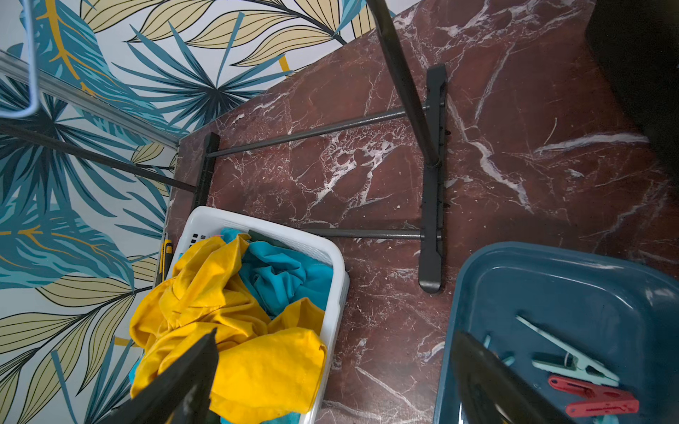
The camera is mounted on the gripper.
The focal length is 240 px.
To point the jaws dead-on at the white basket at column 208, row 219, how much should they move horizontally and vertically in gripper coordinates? left 24.0 centimeters, then down 13.1 centimeters
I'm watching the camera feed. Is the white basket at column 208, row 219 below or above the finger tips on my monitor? above
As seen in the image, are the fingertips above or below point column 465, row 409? above
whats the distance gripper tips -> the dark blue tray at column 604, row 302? 29.8 centimeters
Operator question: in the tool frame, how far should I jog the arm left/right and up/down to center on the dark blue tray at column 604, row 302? right 26.2 centimeters, then down 9.2 centimeters
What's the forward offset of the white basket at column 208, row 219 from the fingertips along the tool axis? 33.1 centimeters
